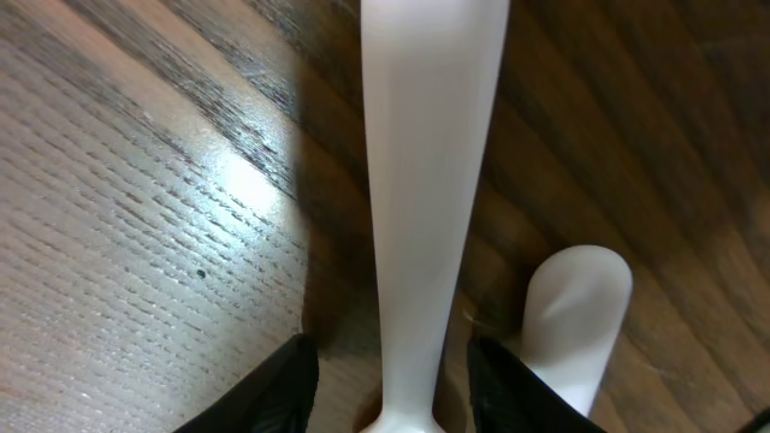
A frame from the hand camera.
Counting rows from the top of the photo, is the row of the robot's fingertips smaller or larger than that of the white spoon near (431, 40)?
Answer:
Larger.
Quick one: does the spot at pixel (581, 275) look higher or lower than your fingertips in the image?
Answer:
Higher.
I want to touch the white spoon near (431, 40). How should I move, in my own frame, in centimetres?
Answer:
0.8 cm right, 7.0 cm up and 0.3 cm back.
